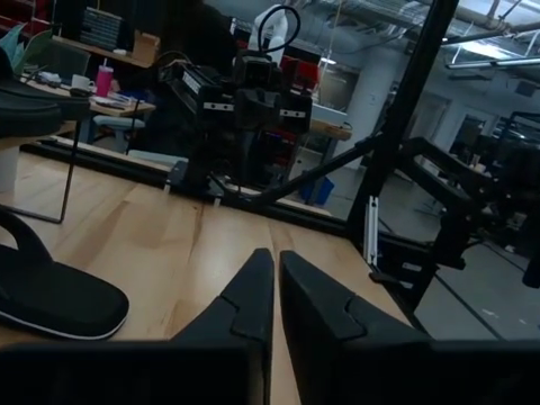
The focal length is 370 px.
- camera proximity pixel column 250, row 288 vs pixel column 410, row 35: pixel column 250, row 288
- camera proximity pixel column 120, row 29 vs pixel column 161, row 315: pixel column 161, row 315
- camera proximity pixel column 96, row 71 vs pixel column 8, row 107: pixel column 8, row 107
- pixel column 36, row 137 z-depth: 313 millimetres
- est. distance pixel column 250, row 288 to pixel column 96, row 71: 2935 millimetres
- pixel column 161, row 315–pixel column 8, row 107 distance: 243 millimetres
